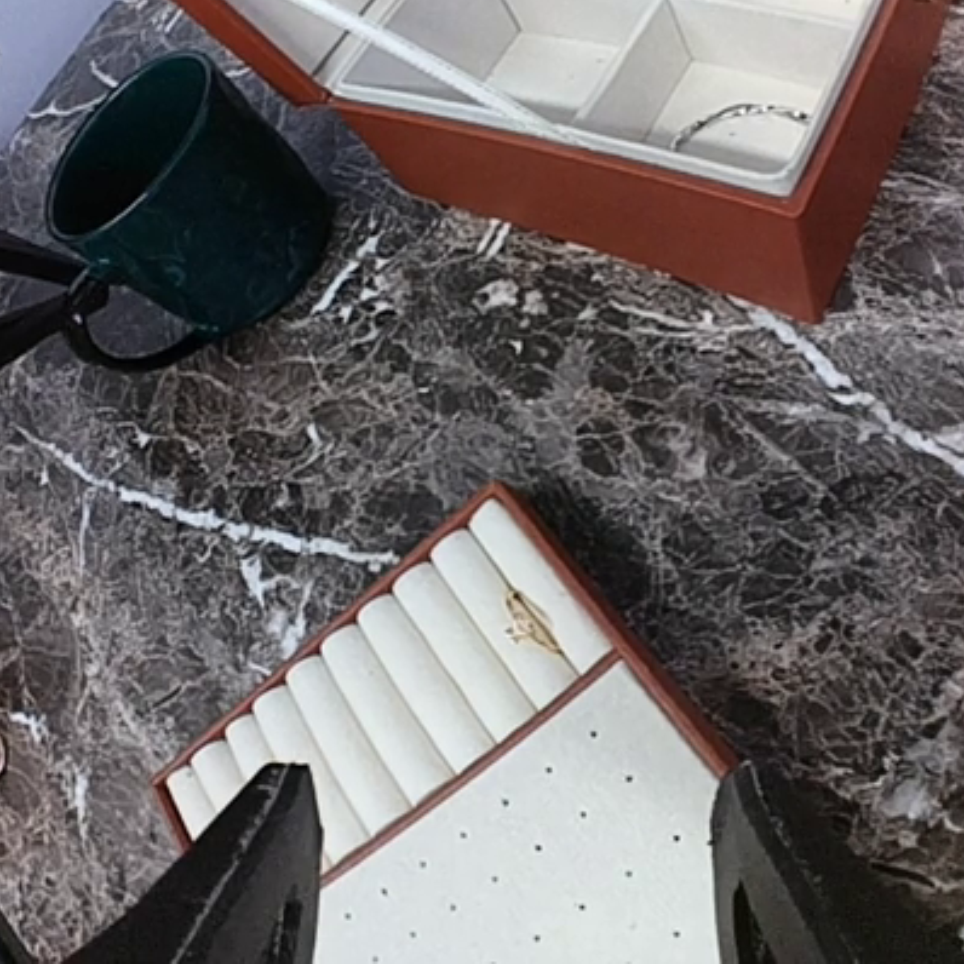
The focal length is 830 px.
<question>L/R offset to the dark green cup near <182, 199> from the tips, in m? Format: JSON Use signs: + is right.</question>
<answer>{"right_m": -0.113}</answer>
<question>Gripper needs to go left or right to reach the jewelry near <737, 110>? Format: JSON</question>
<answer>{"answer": "right"}</answer>
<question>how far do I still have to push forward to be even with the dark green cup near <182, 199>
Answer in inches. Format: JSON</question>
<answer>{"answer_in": 7.9}</answer>
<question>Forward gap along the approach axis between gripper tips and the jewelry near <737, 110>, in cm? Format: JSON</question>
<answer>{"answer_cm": 22.0}</answer>
